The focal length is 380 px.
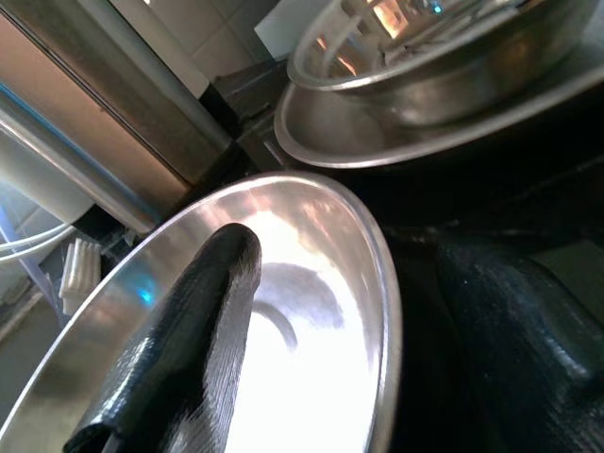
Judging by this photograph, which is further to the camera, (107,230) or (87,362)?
(107,230)

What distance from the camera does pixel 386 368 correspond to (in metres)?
0.073

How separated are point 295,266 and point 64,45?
0.675 feet

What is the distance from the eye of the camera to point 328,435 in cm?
11.6

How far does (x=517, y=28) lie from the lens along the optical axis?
115 millimetres

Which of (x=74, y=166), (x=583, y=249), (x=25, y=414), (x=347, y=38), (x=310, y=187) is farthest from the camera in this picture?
(x=74, y=166)

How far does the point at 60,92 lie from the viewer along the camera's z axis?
9.25 inches

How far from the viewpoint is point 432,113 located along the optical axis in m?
0.155

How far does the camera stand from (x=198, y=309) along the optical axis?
0.212 feet

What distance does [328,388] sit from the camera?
0.127 meters

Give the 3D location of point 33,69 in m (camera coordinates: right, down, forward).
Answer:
(-0.162, -0.093, 0.225)

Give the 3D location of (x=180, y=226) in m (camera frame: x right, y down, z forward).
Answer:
(-0.065, 0.002, 0.200)

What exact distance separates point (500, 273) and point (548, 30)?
0.325 ft

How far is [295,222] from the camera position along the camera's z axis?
6.37 inches

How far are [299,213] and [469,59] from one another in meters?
0.083

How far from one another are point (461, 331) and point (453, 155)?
6.3 cm

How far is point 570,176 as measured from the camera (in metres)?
0.124

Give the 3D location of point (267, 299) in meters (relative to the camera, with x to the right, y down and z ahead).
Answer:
(-0.015, 0.034, 0.169)

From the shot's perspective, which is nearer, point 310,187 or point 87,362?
point 310,187

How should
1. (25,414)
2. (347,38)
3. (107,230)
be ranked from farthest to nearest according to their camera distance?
(107,230) > (347,38) > (25,414)

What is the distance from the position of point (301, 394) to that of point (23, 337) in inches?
13.51

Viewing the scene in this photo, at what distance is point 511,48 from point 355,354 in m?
0.115
